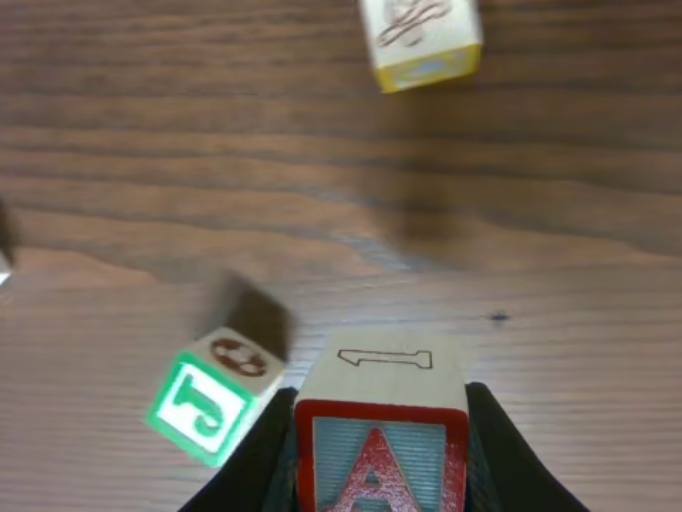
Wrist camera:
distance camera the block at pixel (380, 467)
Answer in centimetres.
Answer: Approximately 8 cm
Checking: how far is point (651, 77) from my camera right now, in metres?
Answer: Approximately 0.14 m
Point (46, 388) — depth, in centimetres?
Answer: Approximately 20 cm
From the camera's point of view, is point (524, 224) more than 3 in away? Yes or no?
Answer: Yes
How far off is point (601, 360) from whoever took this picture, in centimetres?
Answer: Approximately 15 cm
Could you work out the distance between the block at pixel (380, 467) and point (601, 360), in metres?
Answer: Approximately 0.11 m
